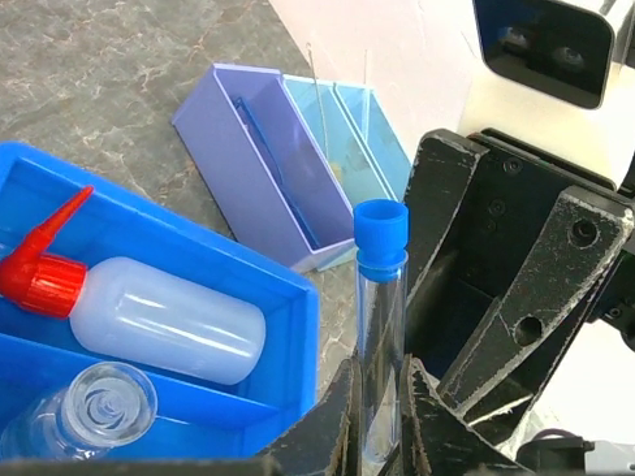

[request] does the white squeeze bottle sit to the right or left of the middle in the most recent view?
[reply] left
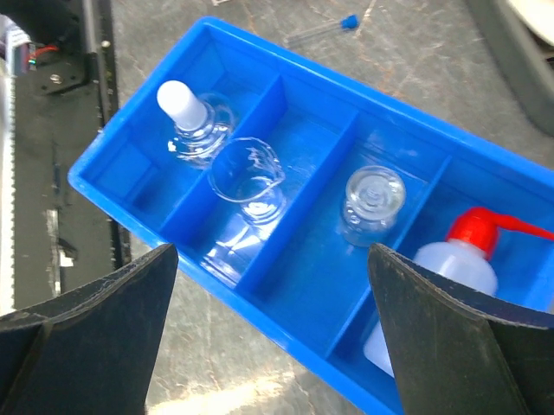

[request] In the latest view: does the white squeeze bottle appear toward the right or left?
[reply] right
